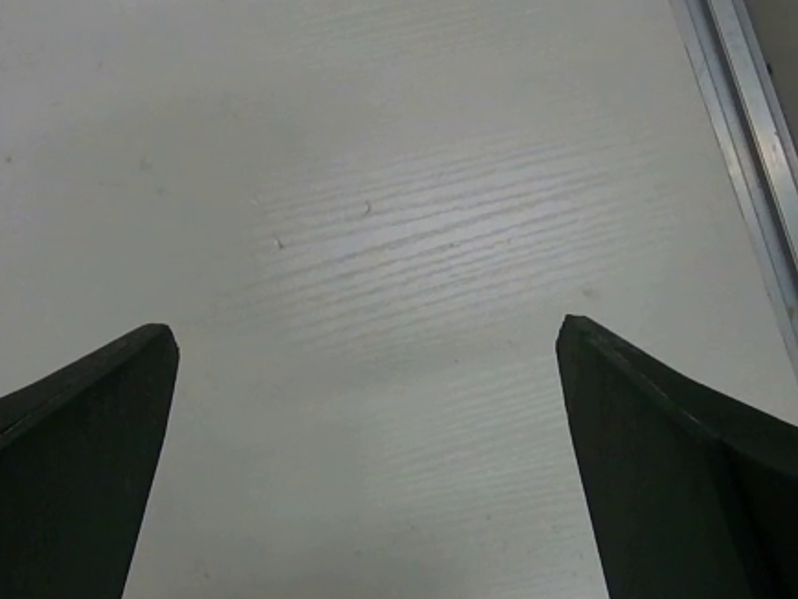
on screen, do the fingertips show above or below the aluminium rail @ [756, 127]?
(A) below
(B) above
A
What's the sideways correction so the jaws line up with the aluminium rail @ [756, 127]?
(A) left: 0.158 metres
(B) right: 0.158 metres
B
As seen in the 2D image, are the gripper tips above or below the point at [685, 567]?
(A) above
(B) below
A
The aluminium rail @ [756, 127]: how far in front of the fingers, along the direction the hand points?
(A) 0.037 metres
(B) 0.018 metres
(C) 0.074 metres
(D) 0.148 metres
D
